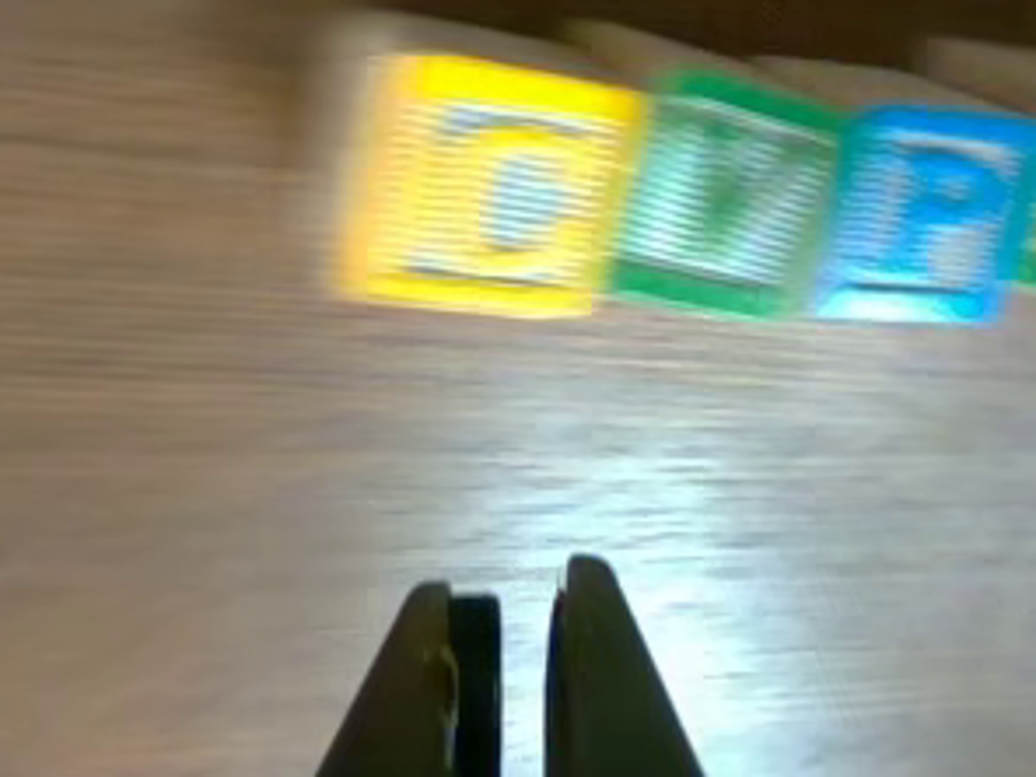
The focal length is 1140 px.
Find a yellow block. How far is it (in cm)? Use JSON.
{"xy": [491, 173], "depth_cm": 12.6}
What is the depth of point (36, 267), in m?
0.15
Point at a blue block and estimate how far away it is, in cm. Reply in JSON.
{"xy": [943, 169], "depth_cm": 14.2}
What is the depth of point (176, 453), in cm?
16.2
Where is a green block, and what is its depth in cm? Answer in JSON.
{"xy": [726, 222], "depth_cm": 13.6}
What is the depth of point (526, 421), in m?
0.18
